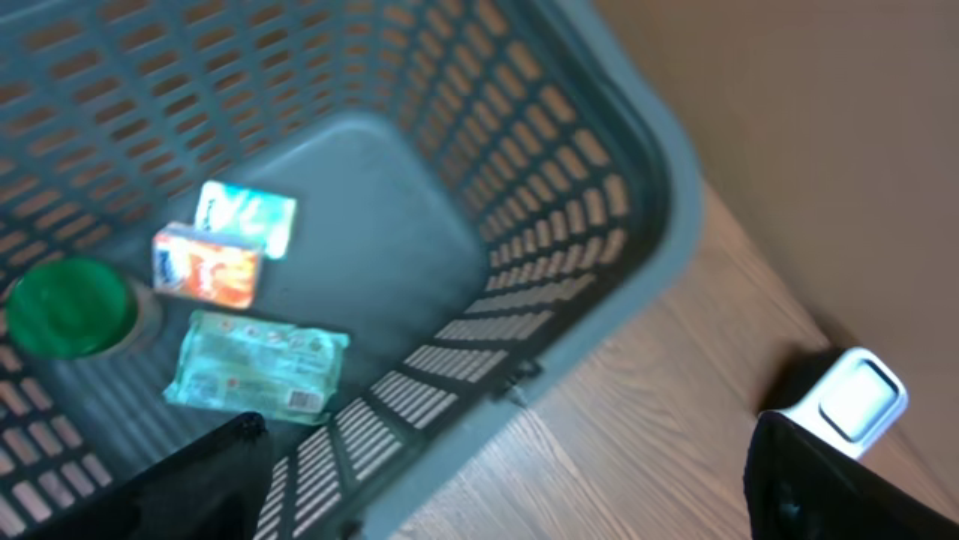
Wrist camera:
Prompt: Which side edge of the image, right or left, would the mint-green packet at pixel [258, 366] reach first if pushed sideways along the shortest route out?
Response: left

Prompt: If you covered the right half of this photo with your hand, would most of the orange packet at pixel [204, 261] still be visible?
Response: yes

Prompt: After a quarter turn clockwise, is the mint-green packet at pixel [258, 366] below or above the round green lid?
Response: below

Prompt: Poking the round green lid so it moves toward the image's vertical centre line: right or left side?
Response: left

